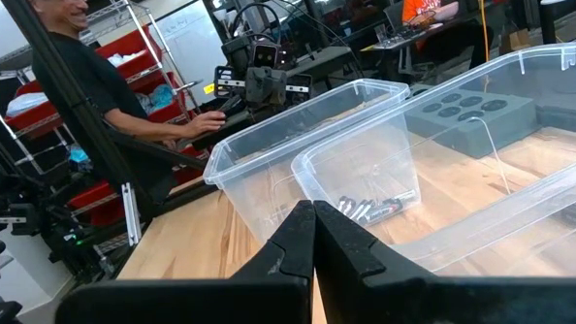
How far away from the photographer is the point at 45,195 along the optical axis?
0.770 meters

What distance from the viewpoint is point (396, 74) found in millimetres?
3097

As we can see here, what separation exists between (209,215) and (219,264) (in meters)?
0.197

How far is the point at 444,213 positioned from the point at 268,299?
38.5cm

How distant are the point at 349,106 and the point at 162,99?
2.468 metres

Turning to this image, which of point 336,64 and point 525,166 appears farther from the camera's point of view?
point 336,64

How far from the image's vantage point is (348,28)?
3.376 meters

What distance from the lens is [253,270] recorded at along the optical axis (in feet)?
0.199

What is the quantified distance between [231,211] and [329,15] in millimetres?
3260

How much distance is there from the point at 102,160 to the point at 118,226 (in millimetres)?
176

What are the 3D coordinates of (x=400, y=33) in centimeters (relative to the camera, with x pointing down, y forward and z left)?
(-111.4, 270.5, -97.8)

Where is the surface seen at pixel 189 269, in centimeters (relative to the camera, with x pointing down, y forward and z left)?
(16.8, 49.1, 15.5)

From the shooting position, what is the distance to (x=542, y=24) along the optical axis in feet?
9.113

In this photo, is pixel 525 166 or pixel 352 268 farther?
pixel 525 166

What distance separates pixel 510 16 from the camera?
312.3cm

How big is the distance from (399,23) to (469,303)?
3193 mm

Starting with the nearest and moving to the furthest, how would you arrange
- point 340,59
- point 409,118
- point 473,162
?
point 409,118 → point 473,162 → point 340,59

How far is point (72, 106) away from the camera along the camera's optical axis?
663 millimetres

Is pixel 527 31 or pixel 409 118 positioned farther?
pixel 527 31

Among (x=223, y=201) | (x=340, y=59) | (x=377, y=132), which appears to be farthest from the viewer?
(x=340, y=59)

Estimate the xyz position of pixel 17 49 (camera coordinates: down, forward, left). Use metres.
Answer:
(-0.950, 2.616, 2.292)

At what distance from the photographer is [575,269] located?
0.251 metres

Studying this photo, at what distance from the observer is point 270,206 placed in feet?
1.280
